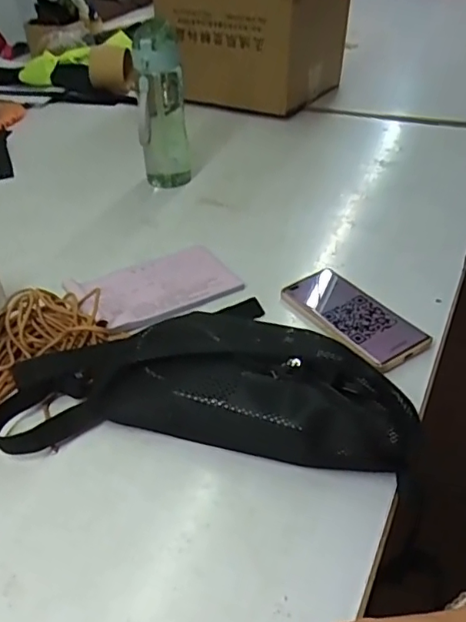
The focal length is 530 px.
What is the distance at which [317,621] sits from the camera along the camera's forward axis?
0.348 metres

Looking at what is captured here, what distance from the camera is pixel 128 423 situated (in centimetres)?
47.9

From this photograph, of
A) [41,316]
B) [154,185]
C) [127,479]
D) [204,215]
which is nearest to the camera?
[127,479]

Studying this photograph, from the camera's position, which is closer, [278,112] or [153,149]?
[153,149]

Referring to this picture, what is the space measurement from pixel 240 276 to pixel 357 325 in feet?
0.542

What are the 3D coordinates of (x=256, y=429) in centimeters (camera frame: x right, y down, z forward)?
(2.0, 10.0, 44.0)

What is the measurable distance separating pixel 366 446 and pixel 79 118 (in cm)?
102.6

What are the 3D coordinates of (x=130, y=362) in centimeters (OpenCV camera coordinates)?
(-9.1, 4.7, 46.9)

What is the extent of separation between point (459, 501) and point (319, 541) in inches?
56.95

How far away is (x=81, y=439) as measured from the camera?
473 millimetres

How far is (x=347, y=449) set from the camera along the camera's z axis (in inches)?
16.72

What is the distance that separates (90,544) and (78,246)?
491mm

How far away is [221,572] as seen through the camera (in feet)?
1.232

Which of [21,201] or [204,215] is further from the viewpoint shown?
[21,201]

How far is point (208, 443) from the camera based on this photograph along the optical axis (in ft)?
1.534

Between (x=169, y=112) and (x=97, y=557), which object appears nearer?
(x=97, y=557)

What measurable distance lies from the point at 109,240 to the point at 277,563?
53.8 cm

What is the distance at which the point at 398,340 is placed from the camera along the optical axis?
0.566 m

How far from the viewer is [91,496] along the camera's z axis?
0.429 m

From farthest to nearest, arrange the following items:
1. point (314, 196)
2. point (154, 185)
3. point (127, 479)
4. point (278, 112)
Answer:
point (314, 196), point (278, 112), point (154, 185), point (127, 479)

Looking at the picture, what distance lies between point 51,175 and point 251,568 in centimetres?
81.2

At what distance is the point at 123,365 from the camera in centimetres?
47.1

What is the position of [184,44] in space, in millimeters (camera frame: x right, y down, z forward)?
(-94, -492, 1087)
